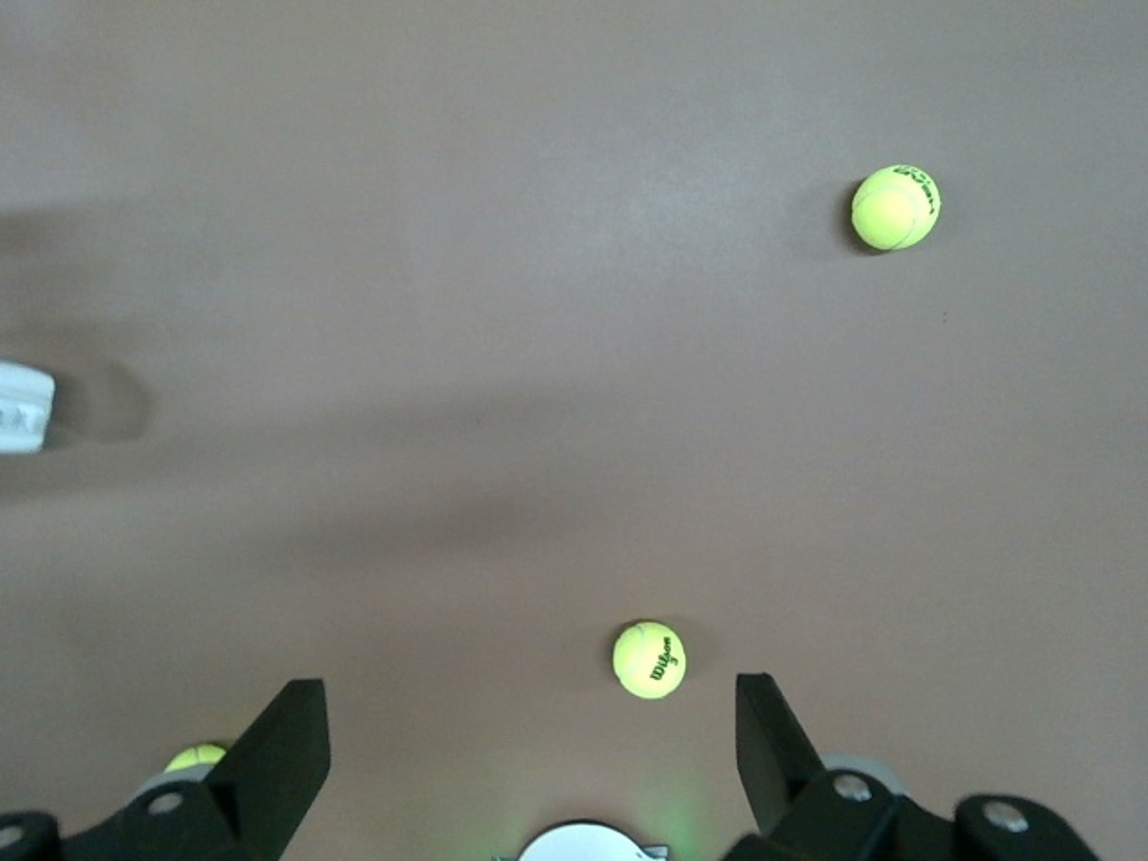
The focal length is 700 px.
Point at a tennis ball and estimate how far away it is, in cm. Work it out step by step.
Location: (899, 198)
Opposite edges: (896, 165), (896, 248)
Apparent span = 248 − 165 = 83 px
Physical span ≈ 6.5 cm
Distance = focal length × physical span / apparent span = 700 × 6.5 / 83 = 54.8 cm
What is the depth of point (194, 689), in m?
0.704
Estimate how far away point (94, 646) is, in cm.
69.4
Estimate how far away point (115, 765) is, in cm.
72.2
